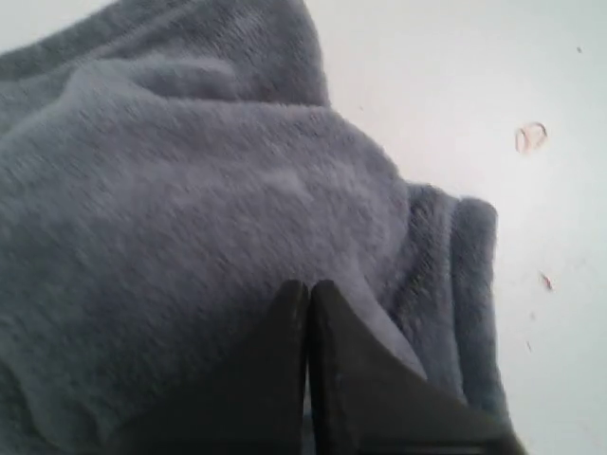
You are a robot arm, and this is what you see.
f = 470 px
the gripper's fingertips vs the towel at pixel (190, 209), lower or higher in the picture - Lower.
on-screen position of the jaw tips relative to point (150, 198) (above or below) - Below.
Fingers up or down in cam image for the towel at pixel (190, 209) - Up.
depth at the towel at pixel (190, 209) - 6 inches.
